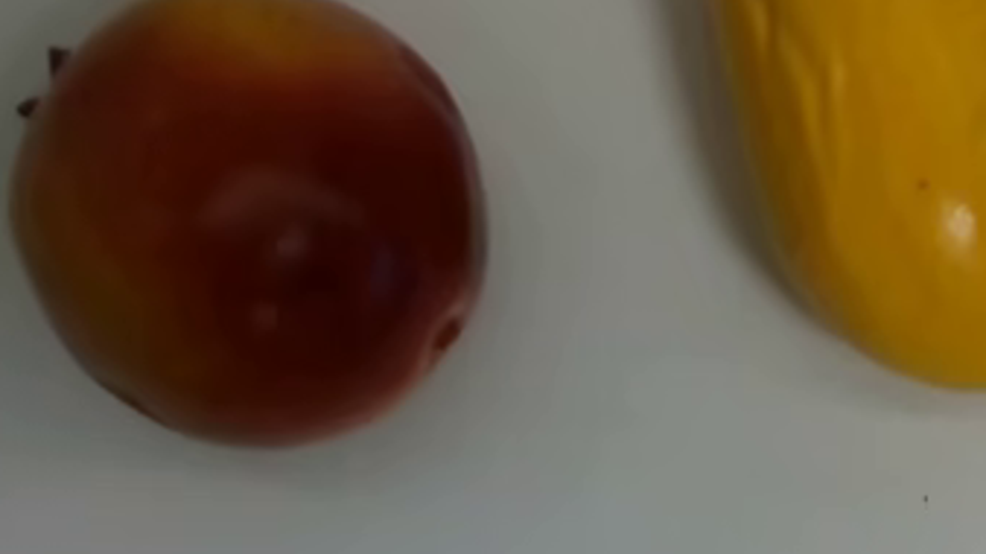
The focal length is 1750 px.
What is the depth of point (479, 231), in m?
0.31
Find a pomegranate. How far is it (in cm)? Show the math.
Position in the image: (249, 208)
Edge pixels: (46, 314), (456, 109)
Size in the image = sqrt((456 - 46)^2 + (314 - 109)^2) = 458 px
Physical size: about 7.8 cm
Depth = focal length * physical size / size in the image = 1750 * 7.8 / 458 = 29.8 cm
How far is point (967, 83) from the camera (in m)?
0.30
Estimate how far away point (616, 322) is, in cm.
34.9
